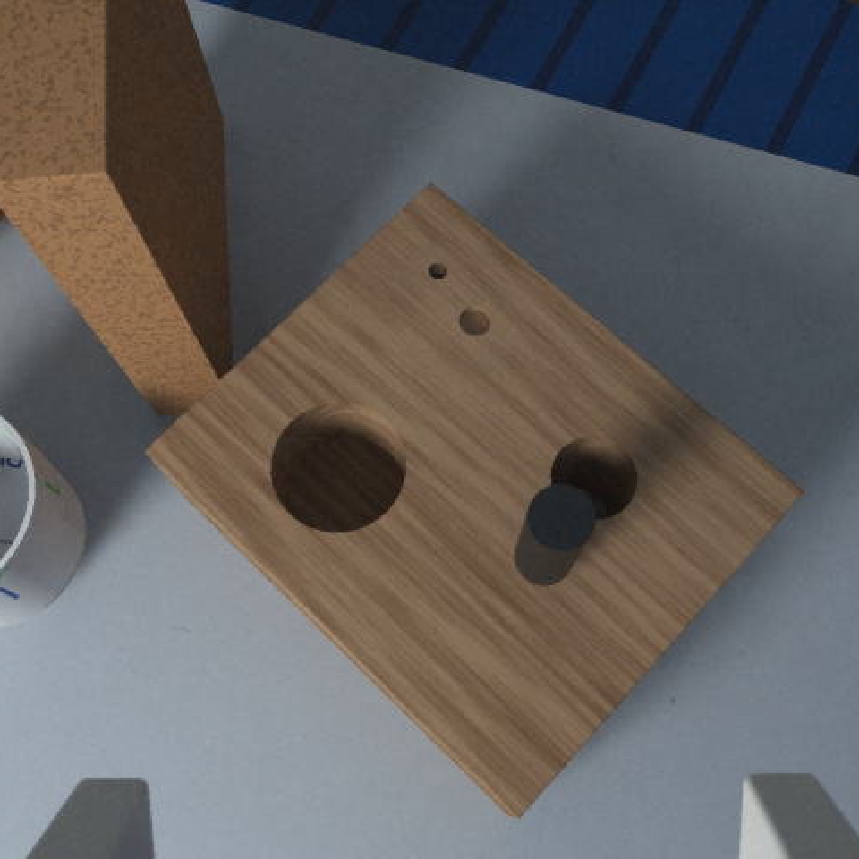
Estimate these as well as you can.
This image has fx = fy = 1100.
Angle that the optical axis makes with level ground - 72°
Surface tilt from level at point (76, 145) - 0°
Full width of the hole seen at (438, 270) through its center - 0.7 centimeters
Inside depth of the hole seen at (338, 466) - 4.3 centimeters
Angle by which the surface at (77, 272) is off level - 90°
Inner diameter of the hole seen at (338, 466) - 4.8 centimeters
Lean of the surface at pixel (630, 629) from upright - 90°
